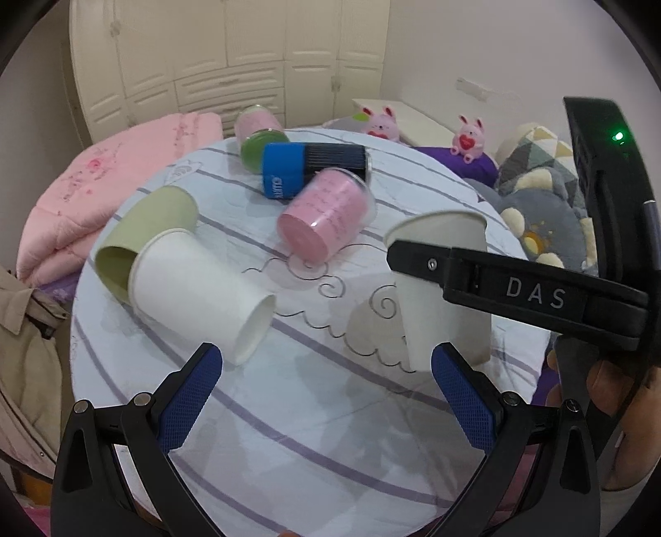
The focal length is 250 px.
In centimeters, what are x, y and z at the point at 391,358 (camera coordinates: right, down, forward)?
(4.8, 6.3, 17.1)

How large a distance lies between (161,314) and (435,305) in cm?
16.2

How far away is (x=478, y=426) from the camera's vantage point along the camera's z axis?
0.201 ft

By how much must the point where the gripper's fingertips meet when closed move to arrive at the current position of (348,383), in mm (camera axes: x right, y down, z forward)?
(16, 41, 28)

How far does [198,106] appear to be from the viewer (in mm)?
1384

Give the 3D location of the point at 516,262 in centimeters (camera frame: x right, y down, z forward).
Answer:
(5.9, -0.3, 6.2)

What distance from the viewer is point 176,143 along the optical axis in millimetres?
815

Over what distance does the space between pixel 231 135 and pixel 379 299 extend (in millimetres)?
1949

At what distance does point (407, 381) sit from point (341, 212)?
13.7 cm

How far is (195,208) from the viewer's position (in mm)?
221

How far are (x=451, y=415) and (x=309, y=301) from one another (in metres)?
0.140

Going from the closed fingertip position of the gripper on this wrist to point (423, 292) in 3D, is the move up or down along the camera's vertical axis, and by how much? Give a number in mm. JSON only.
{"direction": "up", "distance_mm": 23}

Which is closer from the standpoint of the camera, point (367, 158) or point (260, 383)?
point (260, 383)

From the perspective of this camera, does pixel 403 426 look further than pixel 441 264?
Yes

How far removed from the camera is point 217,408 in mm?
140

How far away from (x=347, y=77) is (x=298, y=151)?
1894mm

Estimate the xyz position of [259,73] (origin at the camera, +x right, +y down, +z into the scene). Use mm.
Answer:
(-463, -1392, 1351)

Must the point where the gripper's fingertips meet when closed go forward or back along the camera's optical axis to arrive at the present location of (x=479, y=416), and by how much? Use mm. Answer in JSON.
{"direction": "back", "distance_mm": 68}

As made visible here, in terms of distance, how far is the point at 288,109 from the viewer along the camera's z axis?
164.8cm

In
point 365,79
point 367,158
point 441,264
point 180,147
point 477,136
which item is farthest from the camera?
point 365,79

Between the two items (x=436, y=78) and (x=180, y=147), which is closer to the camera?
(x=180, y=147)

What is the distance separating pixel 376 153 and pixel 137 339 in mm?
387

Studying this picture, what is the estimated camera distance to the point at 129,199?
0.928 ft

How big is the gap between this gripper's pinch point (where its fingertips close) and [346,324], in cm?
5.8

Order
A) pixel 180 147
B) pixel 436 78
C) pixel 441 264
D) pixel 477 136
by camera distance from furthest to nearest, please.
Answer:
pixel 436 78 → pixel 180 147 → pixel 477 136 → pixel 441 264

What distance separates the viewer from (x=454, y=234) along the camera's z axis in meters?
0.125

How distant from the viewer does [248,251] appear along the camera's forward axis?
0.227 metres
